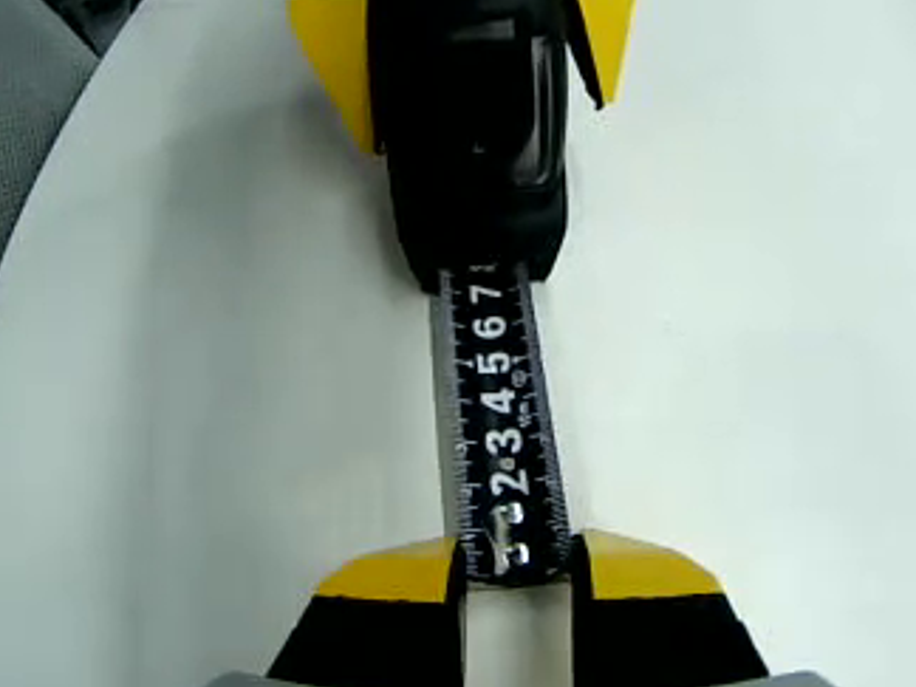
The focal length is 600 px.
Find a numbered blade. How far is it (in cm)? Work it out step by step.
Position in the image: (493, 383)
Edges: (448, 434), (549, 417)
Span in the image = sqrt((549 - 448)^2 + (434 - 417)^2) = 102 px
Physical span ≈ 2.3 cm
Distance from the camera = focal length * physical span / span in the image = 600 * 2.3 / 102 = 13.5 cm
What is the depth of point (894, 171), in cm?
18.8
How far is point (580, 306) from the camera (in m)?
0.162
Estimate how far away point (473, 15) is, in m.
0.118
